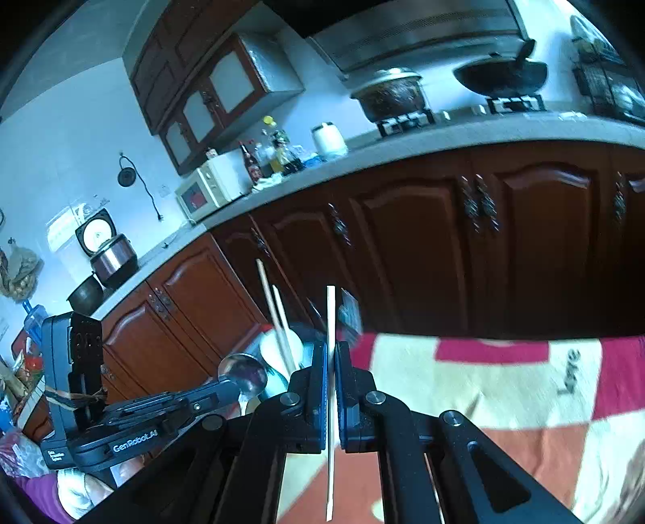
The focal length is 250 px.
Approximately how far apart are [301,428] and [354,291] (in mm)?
862

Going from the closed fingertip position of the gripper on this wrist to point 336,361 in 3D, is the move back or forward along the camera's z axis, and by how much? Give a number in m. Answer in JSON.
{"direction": "back", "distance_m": 0.025}

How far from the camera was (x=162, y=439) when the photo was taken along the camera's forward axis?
0.315 feet

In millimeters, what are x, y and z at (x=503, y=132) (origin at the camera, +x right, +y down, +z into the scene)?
(371, -319, 340)

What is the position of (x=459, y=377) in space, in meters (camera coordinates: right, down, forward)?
(0.174, 0.117, 0.272)

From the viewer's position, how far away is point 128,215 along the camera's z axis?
1.20m

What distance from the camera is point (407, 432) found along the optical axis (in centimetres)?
6.3

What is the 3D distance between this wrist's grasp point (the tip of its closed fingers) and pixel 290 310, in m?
1.14

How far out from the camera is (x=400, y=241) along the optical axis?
2.259 ft

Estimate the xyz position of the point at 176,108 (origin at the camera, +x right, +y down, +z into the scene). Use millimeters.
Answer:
(-951, -1143, 1076)

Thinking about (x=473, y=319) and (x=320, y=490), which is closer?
(x=320, y=490)

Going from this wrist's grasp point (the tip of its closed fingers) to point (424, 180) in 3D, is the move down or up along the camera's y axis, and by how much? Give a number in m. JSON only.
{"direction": "up", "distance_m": 0.296}

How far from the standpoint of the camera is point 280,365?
316 mm

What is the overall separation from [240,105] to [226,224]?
60.1 centimetres

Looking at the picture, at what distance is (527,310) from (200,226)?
142.7 centimetres

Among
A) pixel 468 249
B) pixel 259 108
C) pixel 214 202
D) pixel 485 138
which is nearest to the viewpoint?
pixel 485 138

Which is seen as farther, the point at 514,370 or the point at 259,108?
the point at 259,108

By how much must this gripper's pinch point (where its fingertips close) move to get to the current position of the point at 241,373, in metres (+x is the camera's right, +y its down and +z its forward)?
(-0.067, 0.033, 0.054)

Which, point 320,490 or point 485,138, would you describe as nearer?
point 320,490

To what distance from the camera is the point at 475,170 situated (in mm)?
448

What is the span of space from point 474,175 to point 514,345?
409 millimetres

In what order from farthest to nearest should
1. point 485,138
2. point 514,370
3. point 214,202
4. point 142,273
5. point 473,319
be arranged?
point 214,202 → point 142,273 → point 473,319 → point 485,138 → point 514,370

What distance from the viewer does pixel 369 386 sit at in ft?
0.30

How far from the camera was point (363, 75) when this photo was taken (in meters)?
0.80

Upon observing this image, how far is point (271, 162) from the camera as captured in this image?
1.06 metres

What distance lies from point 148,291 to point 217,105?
39.24 inches

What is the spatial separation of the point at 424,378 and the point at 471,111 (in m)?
1.05
